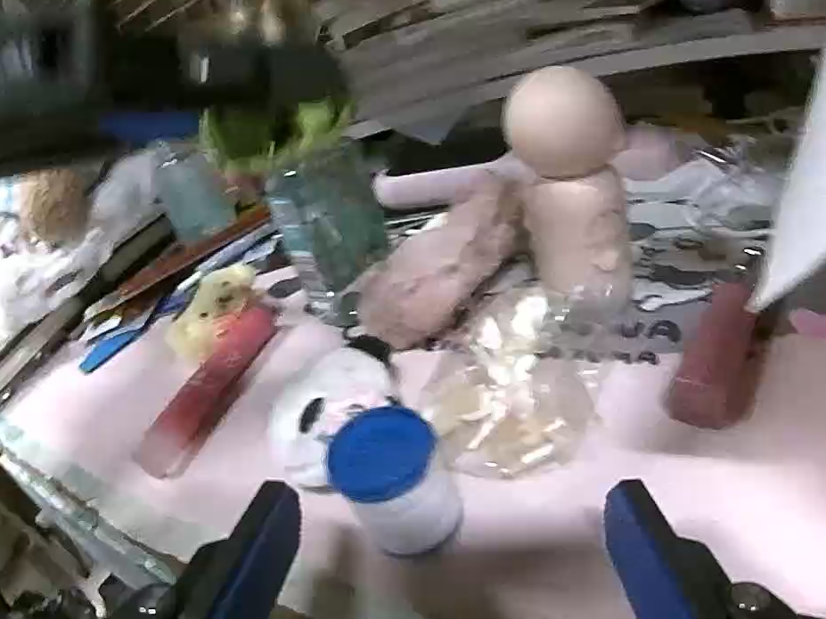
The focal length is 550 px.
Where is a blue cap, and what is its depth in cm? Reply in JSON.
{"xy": [378, 455], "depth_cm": 13.9}
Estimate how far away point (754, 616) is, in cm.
6.8
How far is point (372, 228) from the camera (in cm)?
25.9
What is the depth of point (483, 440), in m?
0.178
